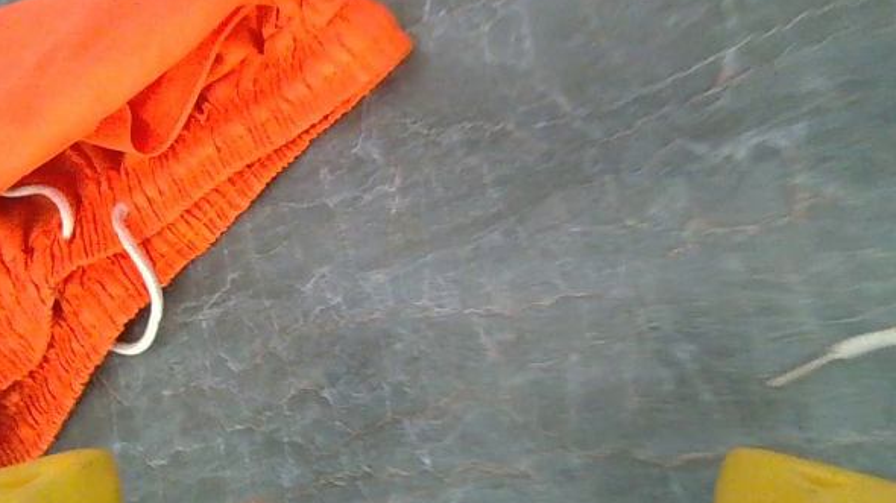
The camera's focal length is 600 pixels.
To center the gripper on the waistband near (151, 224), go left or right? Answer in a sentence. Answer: The waistband near (151, 224) is positioned to the gripper's left.
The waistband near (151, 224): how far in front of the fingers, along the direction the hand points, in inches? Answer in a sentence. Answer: The waistband near (151, 224) lies ahead of the gripper tips, along the gripper axis, by 6.9 in.
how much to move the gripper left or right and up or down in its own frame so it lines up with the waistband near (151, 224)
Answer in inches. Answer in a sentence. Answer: The in-plane displacement from the gripper axis to the waistband near (151, 224) amounts to 4.7 in left and 1.2 in down.
